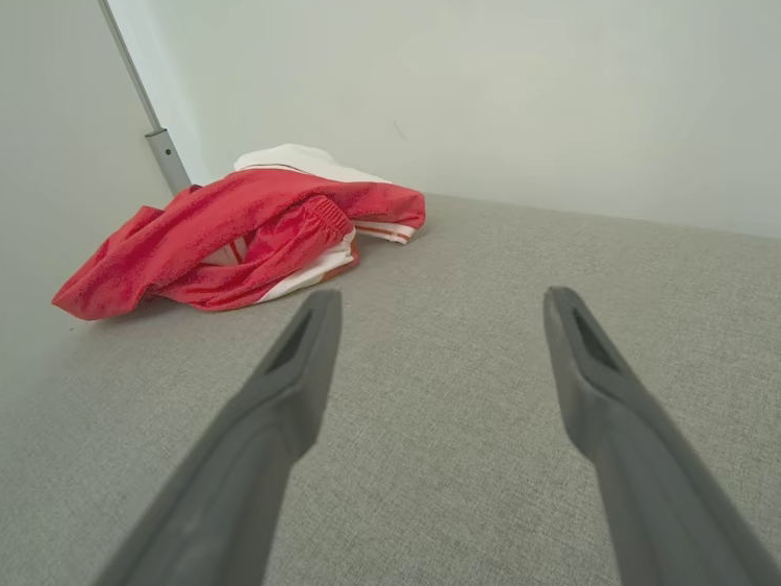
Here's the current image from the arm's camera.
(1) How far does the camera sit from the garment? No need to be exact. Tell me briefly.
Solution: Maybe 0.41 metres.
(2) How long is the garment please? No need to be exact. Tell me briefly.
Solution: About 0.28 metres.
